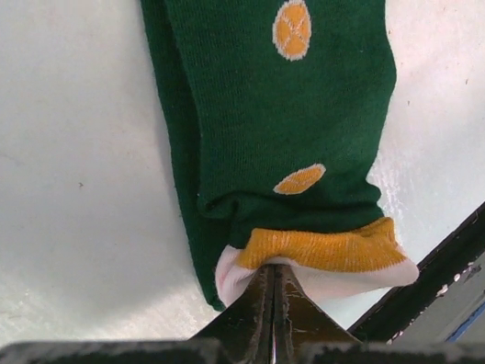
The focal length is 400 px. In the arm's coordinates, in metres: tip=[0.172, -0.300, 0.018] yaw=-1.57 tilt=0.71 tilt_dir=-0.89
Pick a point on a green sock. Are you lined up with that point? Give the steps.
Green sock: at (275, 68)
Where the gripper would land if lowered vertically: (257, 255)
Gap right in the picture ≈ -0.001 m
Gap up in the picture ≈ 0.071 m
Picture right, in the arm's axes = (cos(yaw), sin(yaw)) = (cos(-1.57), sin(-1.57)) = (0.001, -1.000)
Picture up, in the arm's axes = (-sin(yaw), cos(yaw)) = (1.000, 0.001)
Move = gap right × picture right + gap up × picture up = -0.001 × (0.001, -1.000) + 0.071 × (1.000, 0.001) = (0.071, 0.001) m
Target = tip + move = (0.172, -0.300) + (0.071, 0.001) = (0.243, -0.299) m
Length of the move = √(0.071² + 0.001²) = 0.071 m
Lined up (within 0.02 m)? 0.071 ≥ 0.02, so no
